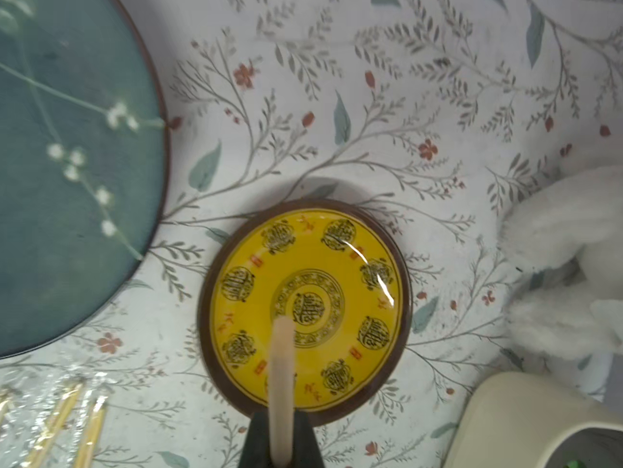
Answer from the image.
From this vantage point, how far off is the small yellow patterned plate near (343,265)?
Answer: ~24.0 cm
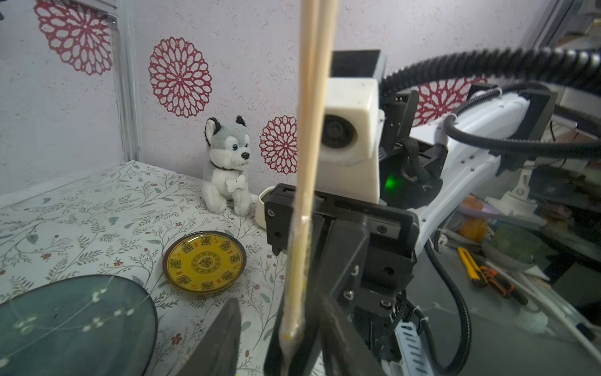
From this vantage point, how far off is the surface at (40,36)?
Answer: ~42.5 cm
